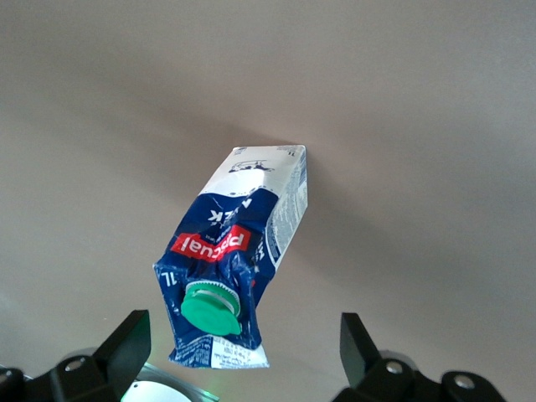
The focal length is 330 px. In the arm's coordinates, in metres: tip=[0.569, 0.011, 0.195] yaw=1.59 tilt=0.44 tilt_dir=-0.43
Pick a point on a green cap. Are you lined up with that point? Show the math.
Green cap: pixel (211, 306)
Going straight down, the gripper lands at: (254, 300)
Gap right in the picture ≈ -0.018 m
Gap up in the picture ≈ 0.007 m
Picture right, in the arm's axes = (cos(yaw), sin(yaw)) = (cos(1.59), sin(1.59)) = (-0.019, 1.000)
Picture up, in the arm's axes = (-sin(yaw), cos(yaw)) = (-1.000, -0.019)
Move = gap right × picture right + gap up × picture up = -0.018 × (-0.019, 1.000) + 0.007 × (-1.000, -0.019) = (-0.007, -0.018) m
Target = tip + move = (0.569, 0.011) + (-0.007, -0.018) = (0.562, -0.007) m
Distance to move = √((-0.007)² + (-0.018)²) = 0.019 m
Lined up (within 0.02 m)? 0.019 < 0.02, so yes
